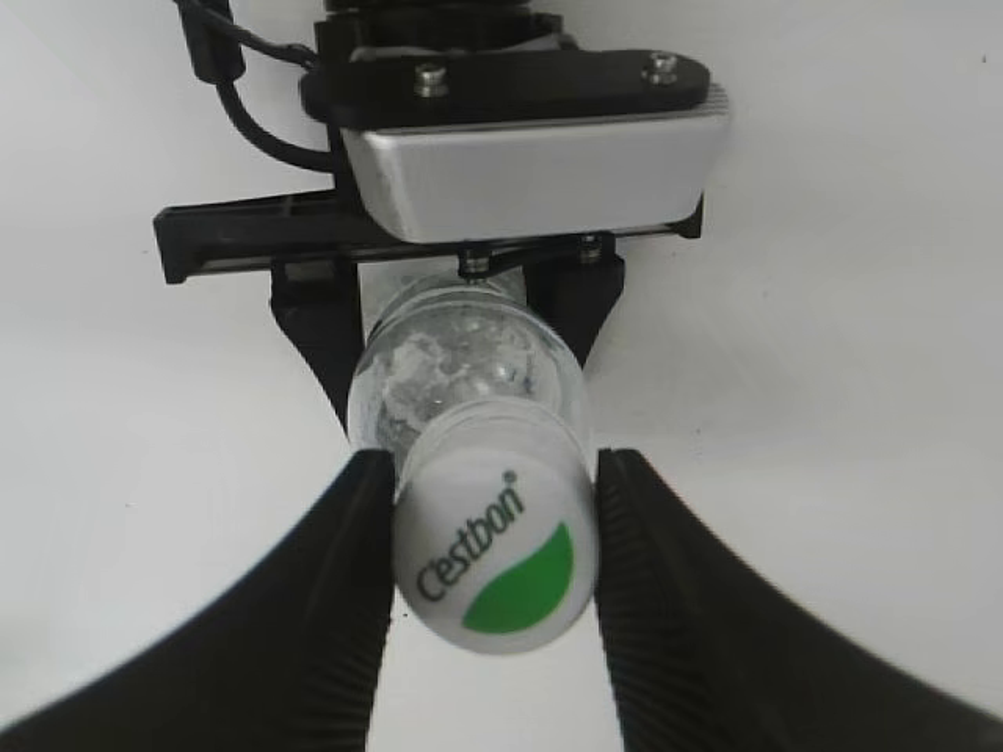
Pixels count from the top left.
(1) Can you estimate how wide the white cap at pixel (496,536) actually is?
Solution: 2.8 centimeters
